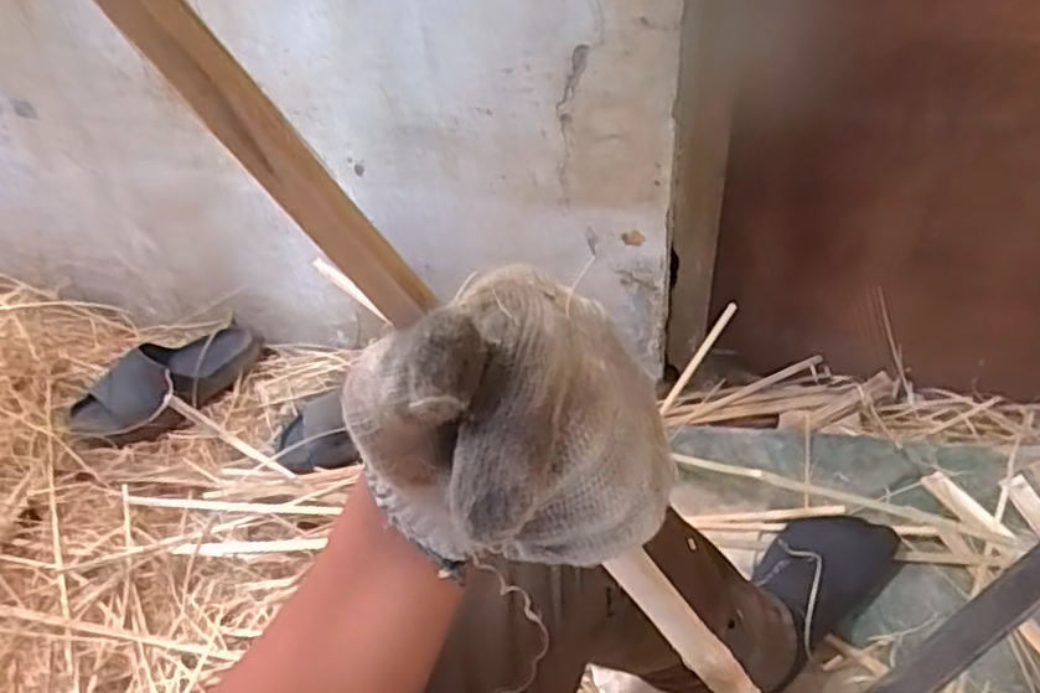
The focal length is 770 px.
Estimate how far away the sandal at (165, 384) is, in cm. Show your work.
Edge pixels: (81, 443), (244, 326)
Actual size ≈ 28.9 cm
Apparent size = sqrt((244 - 81)^2 + (443 - 326)^2) = 201 px
Depth = focal length * actual size / apparent size = 770 * 28.9 / 201 = 110.7 cm
